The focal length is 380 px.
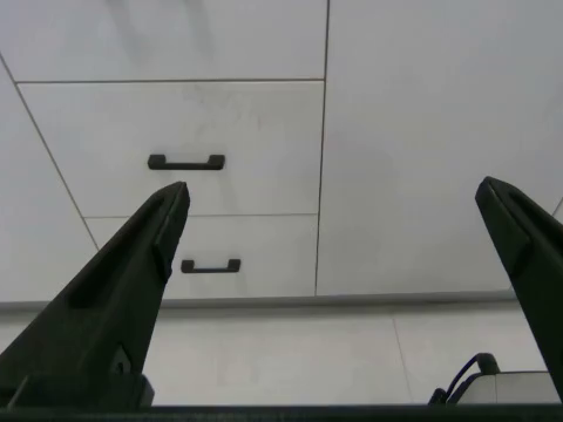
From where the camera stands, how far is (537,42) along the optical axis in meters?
0.437

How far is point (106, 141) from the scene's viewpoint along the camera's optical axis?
529mm

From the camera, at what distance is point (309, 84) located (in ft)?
1.557

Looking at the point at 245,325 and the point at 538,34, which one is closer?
the point at 538,34

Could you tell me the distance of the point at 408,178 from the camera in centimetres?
56.3

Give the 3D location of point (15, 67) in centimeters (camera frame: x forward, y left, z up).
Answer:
(47.4, 31.0, 16.8)

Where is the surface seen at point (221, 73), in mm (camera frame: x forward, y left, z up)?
(469, 72, 165)

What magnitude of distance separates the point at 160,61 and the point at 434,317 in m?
0.714

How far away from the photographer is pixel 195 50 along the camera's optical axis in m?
0.454

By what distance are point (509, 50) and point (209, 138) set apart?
390 millimetres

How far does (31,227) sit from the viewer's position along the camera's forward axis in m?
0.627

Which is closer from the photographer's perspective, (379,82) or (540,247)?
(540,247)

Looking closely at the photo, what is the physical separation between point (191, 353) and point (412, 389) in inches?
17.06

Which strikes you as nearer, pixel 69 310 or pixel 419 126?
pixel 69 310

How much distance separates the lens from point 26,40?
1.491ft

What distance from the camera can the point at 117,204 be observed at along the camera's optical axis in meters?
0.594

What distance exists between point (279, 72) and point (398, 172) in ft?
0.738
